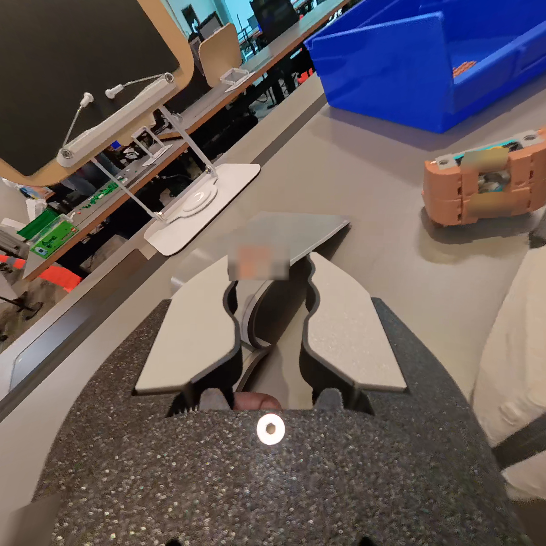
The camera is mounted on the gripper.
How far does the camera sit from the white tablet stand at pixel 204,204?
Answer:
39.6 centimetres.
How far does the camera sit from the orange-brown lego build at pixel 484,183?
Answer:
15.3 centimetres.
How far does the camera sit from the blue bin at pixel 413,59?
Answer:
22.1 centimetres.
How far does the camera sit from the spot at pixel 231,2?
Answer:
473.5 centimetres.
